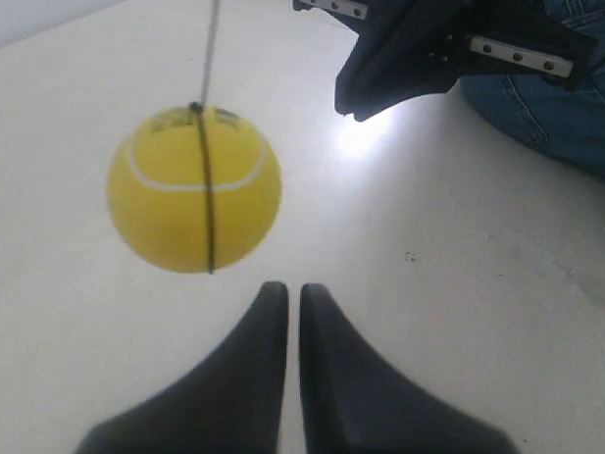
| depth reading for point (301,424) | 10.2 inches |
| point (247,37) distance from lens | 26.6 inches |
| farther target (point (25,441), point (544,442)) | point (544,442) |
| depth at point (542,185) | 18.8 inches |
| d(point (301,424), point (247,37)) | 22.2 inches |
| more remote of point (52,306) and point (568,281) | point (568,281) |
